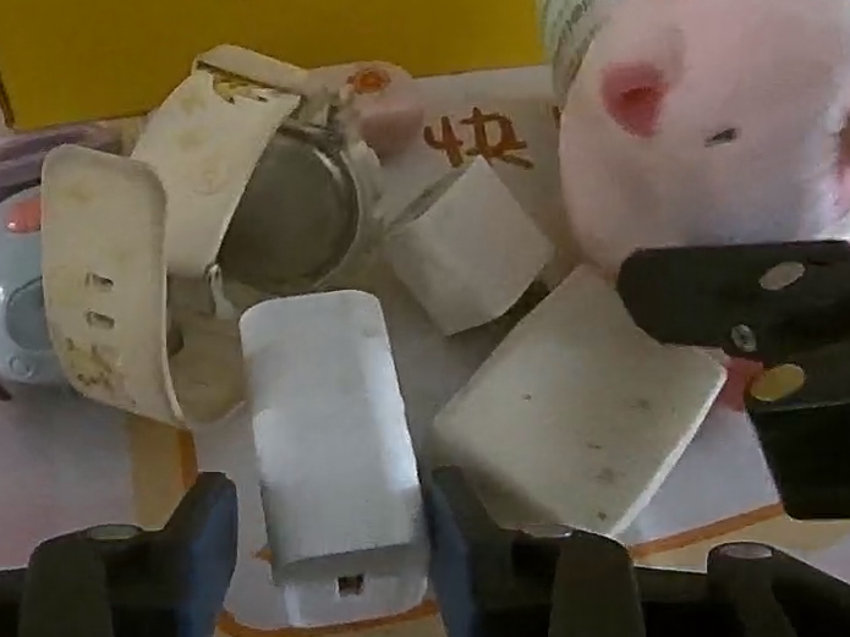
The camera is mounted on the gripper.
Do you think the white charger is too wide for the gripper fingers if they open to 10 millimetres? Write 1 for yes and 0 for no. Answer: 1
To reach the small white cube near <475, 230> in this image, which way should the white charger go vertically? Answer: Up
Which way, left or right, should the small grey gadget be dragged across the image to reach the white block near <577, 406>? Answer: Right
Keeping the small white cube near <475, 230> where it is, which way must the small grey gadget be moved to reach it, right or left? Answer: Right
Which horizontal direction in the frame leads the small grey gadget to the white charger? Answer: Right
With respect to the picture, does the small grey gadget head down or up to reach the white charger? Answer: Down
